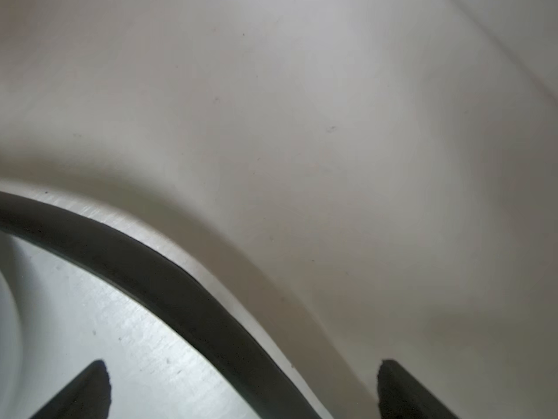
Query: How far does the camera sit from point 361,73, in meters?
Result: 0.144 m.
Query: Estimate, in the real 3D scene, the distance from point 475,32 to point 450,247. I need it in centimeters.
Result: 9.1 cm.
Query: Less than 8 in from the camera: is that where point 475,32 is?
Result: Yes.
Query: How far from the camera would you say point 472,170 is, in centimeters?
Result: 15.1 cm.
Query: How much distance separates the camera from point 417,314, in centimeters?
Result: 15.0 cm.
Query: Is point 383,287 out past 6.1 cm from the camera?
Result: Yes.
